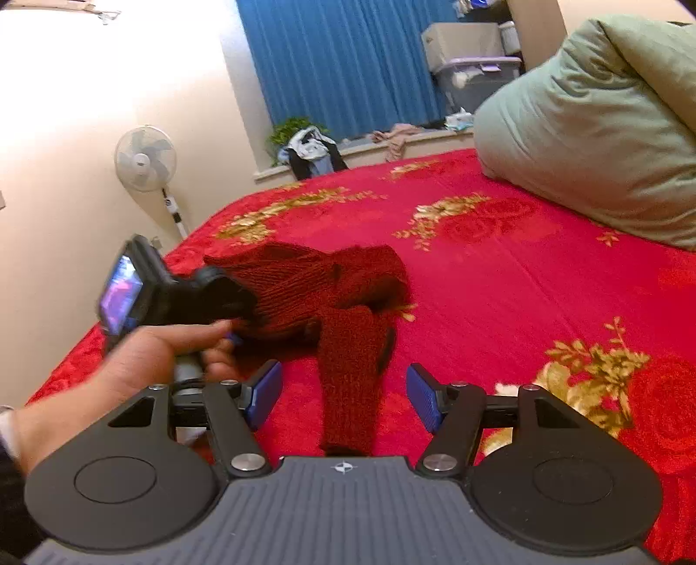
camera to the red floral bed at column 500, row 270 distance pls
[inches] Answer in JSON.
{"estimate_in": 17.8}
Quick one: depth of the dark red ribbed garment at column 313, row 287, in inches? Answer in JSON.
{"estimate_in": 16.4}
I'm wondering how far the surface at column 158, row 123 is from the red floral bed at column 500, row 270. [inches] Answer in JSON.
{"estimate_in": 89.6}
